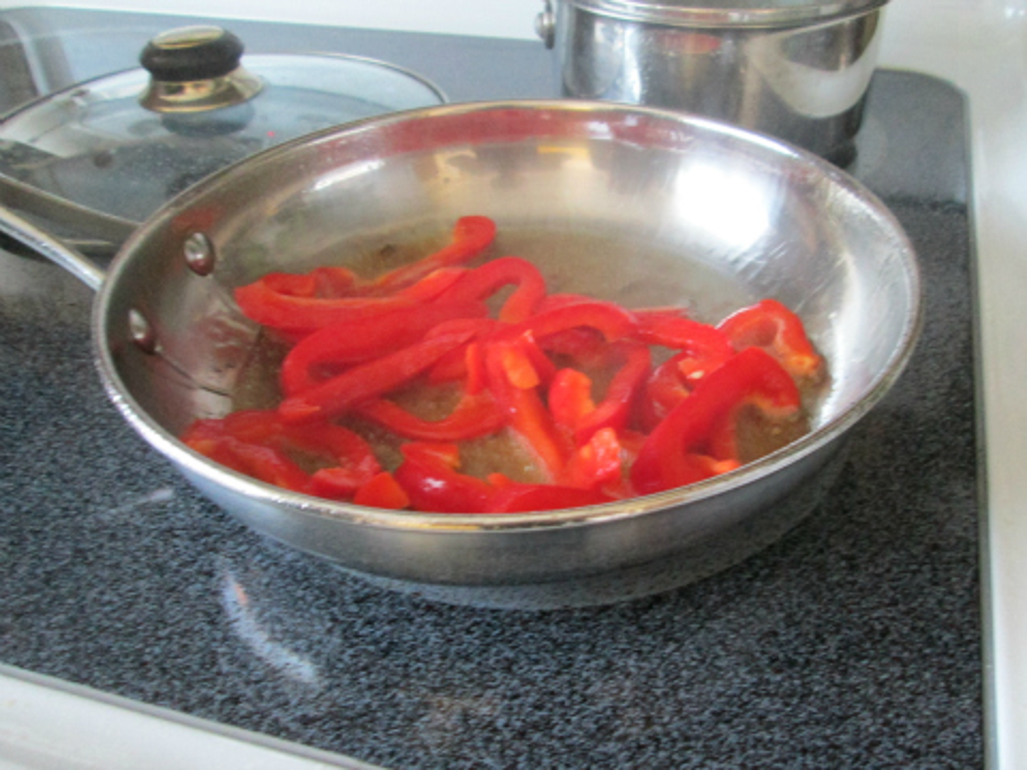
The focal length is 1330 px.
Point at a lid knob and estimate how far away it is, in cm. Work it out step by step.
Location: (195, 71)
Edge pixels: (148, 71), (257, 78)
Apparent size = sqrt((257 - 148)**2 + (78 - 71)**2) = 109 px
Physical size ~ 4.8 cm
Depth = focal length * physical size / apparent size = 1330 * 4.8 / 109 = 58.6 cm
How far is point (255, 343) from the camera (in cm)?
49.9
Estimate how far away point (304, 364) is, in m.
0.471
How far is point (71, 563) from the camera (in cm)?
42.9
